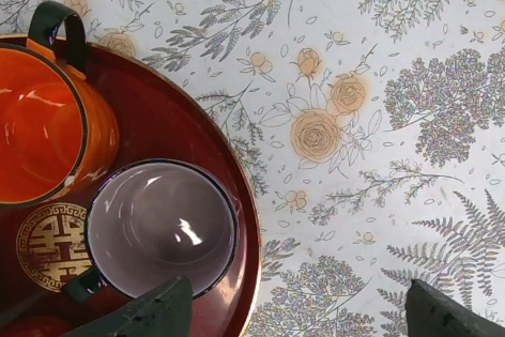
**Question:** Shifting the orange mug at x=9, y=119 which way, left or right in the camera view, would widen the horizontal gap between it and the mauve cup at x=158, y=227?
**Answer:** left

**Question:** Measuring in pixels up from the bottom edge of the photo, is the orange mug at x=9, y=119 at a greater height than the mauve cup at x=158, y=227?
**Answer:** yes

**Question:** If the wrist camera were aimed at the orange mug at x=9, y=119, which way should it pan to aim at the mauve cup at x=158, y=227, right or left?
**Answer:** right

